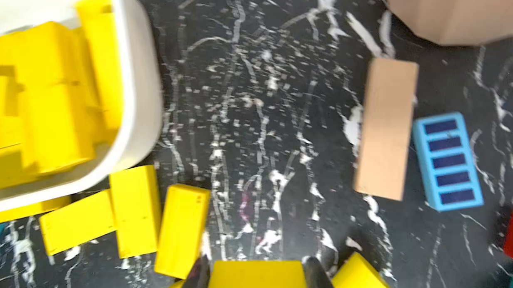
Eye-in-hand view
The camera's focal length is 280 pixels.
Is it wrong to say that the small blue block near <441, 139> sits left of the yellow bar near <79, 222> from the camera's point of view?
=> yes
Scanning this photo from bottom to top, which of the yellow bar or the small blue block near <441, 139> do you reach last?
=> the small blue block
Sweeping a vertical line from the image's left edge toward its right, would it reach the yellow bar before the short yellow block near <188, 199>?
=> yes
Working right-to-left across the frame, which of the small blue block near <441, 139> and the short yellow block near <188, 199> gets handled last, the small blue block near <441, 139> or the short yellow block near <188, 199>?
=> the short yellow block
With scissors working down from the picture's top, which of the yellow bar or the small blue block near <441, 139> do they reach first?
=> the small blue block
